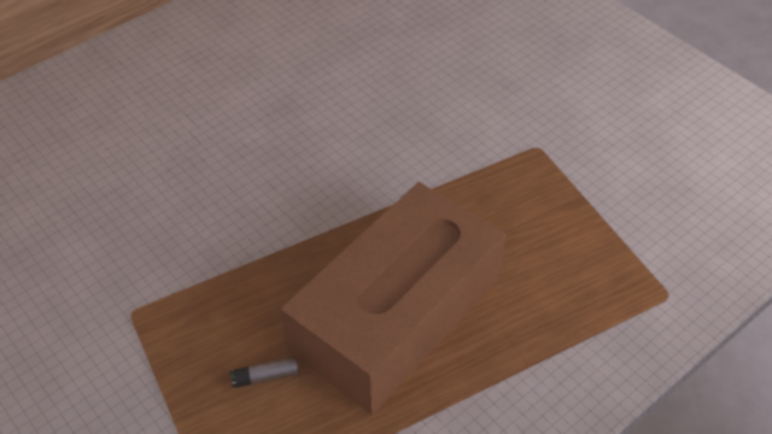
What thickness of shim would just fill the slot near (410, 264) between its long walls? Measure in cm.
4

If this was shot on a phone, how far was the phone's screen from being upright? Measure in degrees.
50

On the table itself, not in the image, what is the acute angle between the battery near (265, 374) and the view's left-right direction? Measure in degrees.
13

